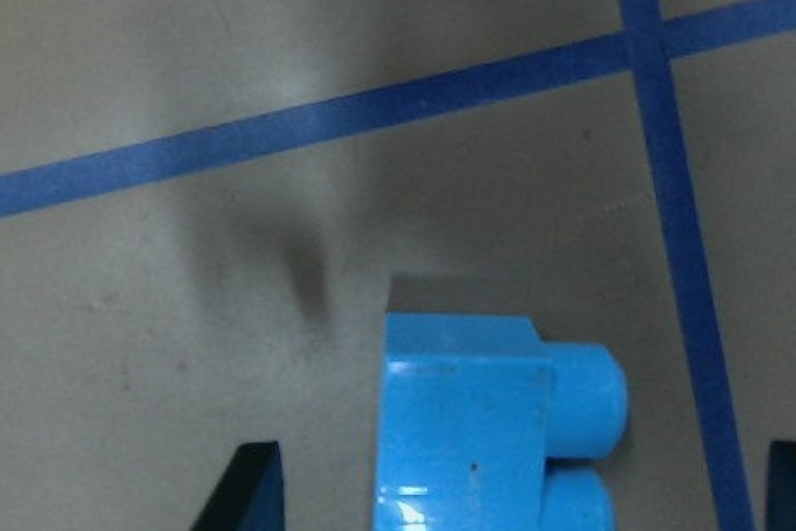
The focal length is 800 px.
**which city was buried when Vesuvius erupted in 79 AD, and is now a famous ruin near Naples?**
Pompeii was buried by that eruption.

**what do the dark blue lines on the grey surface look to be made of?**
Strips of adhesive tape

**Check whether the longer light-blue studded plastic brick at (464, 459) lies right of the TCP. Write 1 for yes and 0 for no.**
0

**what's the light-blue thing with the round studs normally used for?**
It's a toy brick for snapping together with others to build things.

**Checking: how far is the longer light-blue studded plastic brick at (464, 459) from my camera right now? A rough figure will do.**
approximately 17 centimeters

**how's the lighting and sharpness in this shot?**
Dim and a bit soft

